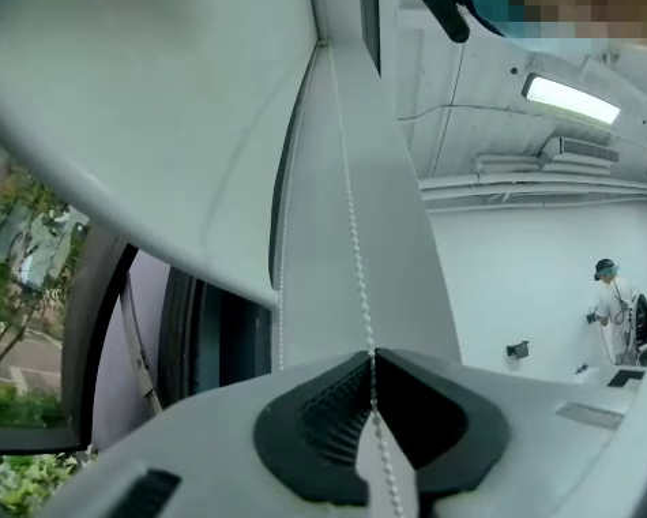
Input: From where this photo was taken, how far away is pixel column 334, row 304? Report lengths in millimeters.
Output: 252
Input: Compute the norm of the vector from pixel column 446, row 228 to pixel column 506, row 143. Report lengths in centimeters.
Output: 102.3
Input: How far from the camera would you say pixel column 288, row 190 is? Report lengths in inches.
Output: 13.4
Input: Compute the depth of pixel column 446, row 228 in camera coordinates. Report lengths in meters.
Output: 1.697
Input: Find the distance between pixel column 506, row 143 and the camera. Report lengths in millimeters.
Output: 1267
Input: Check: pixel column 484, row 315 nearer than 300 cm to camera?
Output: yes
